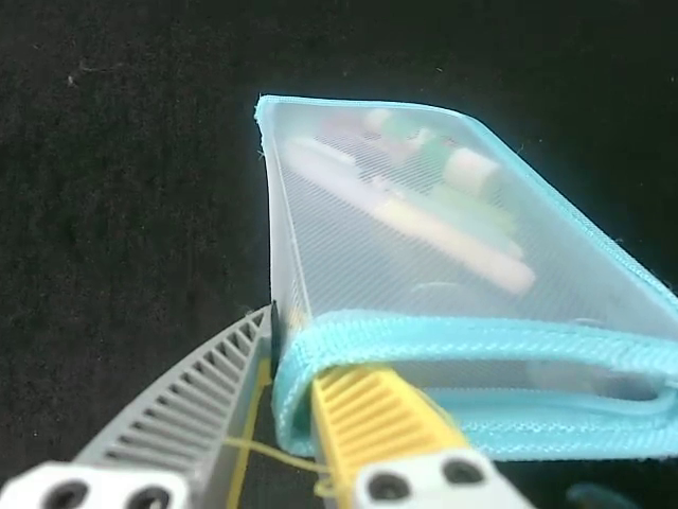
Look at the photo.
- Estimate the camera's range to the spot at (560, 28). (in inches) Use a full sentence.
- In camera coordinates, the spot at (560, 28) has a depth of 13.3 in.
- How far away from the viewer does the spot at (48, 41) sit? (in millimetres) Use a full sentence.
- The camera is separated from the spot at (48, 41) by 413 mm.
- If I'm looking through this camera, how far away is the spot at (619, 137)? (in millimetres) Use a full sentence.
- Relative to the camera, the spot at (619, 137) sits at a depth of 304 mm.
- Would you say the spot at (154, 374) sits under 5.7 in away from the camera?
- No.
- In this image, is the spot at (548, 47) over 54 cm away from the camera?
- No.
